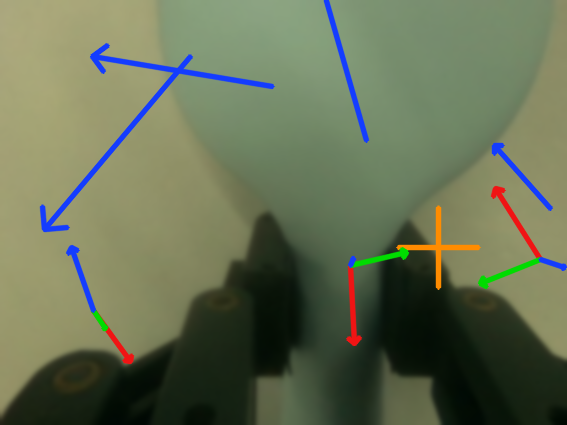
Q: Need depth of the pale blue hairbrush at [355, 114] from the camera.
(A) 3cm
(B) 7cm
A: B
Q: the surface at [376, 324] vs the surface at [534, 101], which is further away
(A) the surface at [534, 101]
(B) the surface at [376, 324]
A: A
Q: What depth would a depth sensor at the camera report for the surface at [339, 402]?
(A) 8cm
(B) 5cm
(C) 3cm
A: A
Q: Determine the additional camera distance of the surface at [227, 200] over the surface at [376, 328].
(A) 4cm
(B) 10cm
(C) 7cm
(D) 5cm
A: A
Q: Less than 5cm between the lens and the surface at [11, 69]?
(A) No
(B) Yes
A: A
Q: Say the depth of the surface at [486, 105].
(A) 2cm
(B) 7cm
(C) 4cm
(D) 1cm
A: B
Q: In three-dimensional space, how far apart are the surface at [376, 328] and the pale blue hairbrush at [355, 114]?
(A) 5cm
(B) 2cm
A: A
